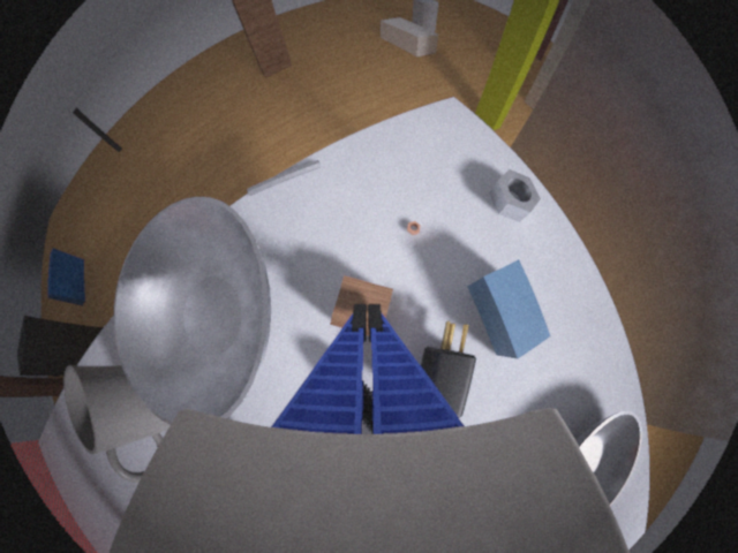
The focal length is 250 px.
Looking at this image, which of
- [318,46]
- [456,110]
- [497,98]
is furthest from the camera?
[318,46]

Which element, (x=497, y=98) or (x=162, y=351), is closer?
(x=162, y=351)

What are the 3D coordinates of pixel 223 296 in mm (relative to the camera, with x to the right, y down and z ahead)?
(-123, 17, 182)

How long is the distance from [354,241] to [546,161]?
1.717ft

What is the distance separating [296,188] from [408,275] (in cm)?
12.5

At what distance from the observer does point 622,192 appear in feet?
0.876

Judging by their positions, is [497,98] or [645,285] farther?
[497,98]

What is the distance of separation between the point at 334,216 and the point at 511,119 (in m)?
1.824

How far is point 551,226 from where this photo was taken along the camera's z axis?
0.186 meters

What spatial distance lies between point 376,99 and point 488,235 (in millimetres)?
1615

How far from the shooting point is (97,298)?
1.145m

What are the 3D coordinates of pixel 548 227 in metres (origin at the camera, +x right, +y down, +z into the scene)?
(0.169, -0.046, 0.186)

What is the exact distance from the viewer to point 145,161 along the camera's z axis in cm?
140.7

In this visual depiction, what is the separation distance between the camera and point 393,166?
0.205 metres

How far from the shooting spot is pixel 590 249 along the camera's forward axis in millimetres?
411

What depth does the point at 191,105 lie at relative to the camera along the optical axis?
5.006 ft

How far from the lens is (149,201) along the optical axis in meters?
1.286
